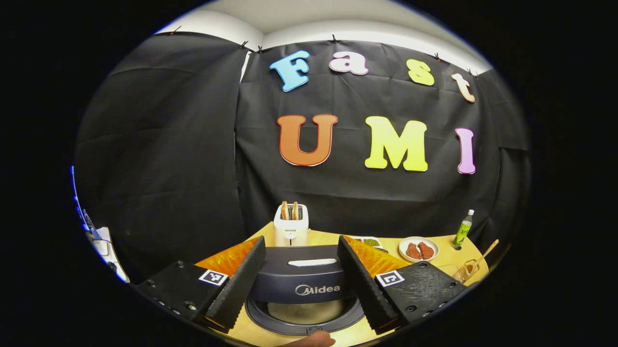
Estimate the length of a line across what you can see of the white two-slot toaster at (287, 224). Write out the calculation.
Actual size ≈ 11.0 cm
Edges: (274, 225), (308, 224)
Size in pixels = sqrt((308 - 274)^2 + (225 - 224)^2) = 34 px
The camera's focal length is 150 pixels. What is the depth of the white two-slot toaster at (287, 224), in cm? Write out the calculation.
Distance from the camera = focal length * actual size / size in pixels = 150 * 11.0 / 34 = 48.5 cm
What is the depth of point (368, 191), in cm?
70.3
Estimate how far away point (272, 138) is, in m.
0.782
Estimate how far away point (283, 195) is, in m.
0.801
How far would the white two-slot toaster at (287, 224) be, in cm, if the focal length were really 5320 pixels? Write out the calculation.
Distance from the camera = focal length * actual size / size in pixels = 5320 * 11.0 / 34 = 1721.2 cm
